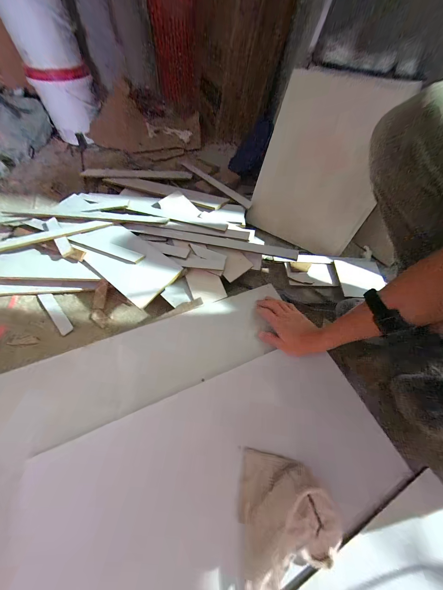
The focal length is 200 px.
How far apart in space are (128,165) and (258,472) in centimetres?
148.5

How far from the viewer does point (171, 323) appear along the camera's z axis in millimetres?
491

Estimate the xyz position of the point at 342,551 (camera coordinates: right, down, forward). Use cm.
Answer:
(17.3, 36.4, 28.8)

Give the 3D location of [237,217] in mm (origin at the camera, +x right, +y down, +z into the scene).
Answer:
(55, -263, 684)

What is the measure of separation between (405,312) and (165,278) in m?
0.493

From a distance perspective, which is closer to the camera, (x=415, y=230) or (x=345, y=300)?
(x=415, y=230)

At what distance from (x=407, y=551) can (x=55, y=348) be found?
77.8 centimetres

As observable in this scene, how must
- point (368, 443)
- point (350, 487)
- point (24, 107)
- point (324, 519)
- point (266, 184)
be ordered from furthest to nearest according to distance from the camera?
point (24, 107) → point (266, 184) → point (368, 443) → point (350, 487) → point (324, 519)

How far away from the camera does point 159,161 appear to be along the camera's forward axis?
3.738 feet

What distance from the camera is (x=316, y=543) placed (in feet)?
0.919

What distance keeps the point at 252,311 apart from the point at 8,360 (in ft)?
1.991

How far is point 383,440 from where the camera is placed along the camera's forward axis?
364mm

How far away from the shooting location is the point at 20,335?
1.742 ft

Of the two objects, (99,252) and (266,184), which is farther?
(266,184)

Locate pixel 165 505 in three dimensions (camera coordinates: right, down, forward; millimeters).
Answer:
(-145, 547, 528)

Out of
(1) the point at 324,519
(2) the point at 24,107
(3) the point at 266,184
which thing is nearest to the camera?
(1) the point at 324,519

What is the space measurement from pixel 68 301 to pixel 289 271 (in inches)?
26.32

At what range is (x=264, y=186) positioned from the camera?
75.4 cm

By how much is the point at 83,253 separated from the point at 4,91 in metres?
1.266

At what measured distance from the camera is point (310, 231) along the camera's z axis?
2.921 feet

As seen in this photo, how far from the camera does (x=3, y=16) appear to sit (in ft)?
2.805

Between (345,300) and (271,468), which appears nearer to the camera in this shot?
(271,468)

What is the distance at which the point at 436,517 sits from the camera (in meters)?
0.310
